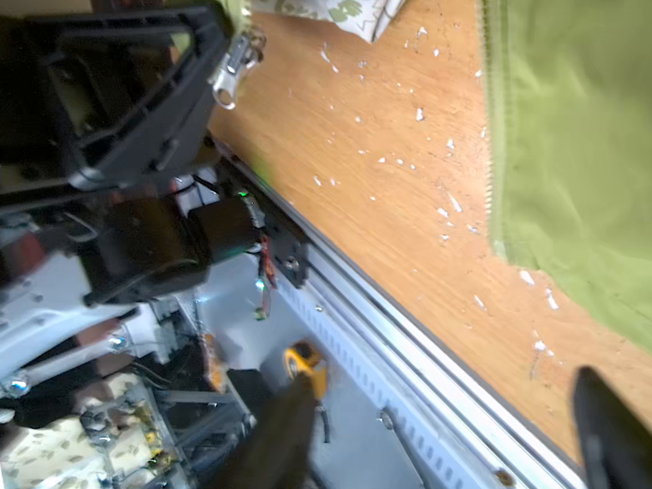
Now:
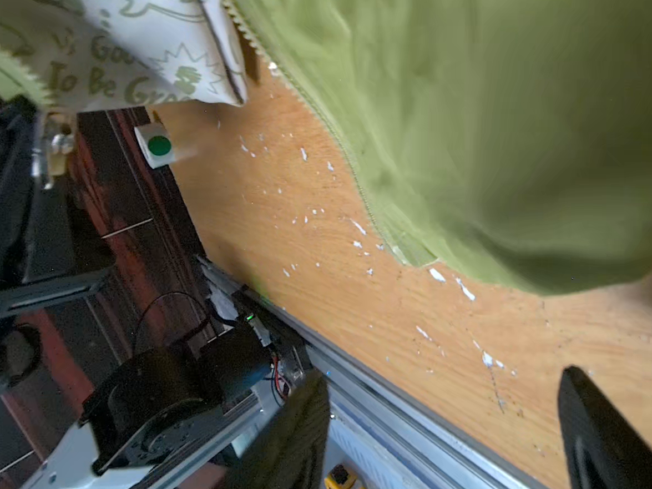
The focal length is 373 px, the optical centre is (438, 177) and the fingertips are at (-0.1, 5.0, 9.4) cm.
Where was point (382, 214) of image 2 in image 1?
[508, 219]
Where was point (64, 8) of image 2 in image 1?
out of view
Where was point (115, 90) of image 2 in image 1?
out of view
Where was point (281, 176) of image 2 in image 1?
[369, 111]
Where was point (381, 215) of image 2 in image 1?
[505, 218]
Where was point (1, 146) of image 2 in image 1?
[183, 46]
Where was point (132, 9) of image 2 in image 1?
out of view
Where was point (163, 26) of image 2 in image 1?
out of view
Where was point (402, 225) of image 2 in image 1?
[527, 237]
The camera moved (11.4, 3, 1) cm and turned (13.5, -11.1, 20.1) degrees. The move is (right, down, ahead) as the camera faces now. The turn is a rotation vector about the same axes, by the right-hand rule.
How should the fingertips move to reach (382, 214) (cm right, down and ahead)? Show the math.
In image 1: (508, 219)
Lens distortion: small
Without the rotation = (508, 219) rotated by (-13.5, 11.1, -20.1) degrees = (619, 272)
Disparity in x = 619 − 382 = 237 px
Pixels from centre = 619 − 438 = 181 px
Depth = (focal length × move right − pixels from centre × move ahead) / disparity = (373 × 11.4 − 181 × 1) / 237 = (4252.2 − 181) / 237 = 4071.2 / 237 = 17.2 cm
Right of the camera = (x − centre x) × depth / focal length = (382 − 438) × 17.2 / 373 = -2.6 cm
Down from the camera = (y − centre y) × depth / focal length = (214 − 177) × 17.2 / 373 = 1.7 cm
From the fingertips = (right, down, depth) − fingertips = (-2.6, 1.7, 17.2) − (-0.1, 5.0, 9.4) = (-2.5, -3.3, 7.8) cm
Is that point where the fingertips would close? no
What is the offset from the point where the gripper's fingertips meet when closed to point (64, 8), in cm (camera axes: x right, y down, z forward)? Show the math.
In image 1: out of view, so can't triangulate
Depth ≈ 16.7 cm
Right of the camera ≈ -16.8 cm
Down from the camera ≈ -7.1 cm
From the fingertips = (right, down, depth) − fingertips = (-16.8, -7.1, 16.7) − (-0.1, 5.0, 9.4) = (-16.7, -12.1, 7.3) cm
Is that point where the fingertips would close? no
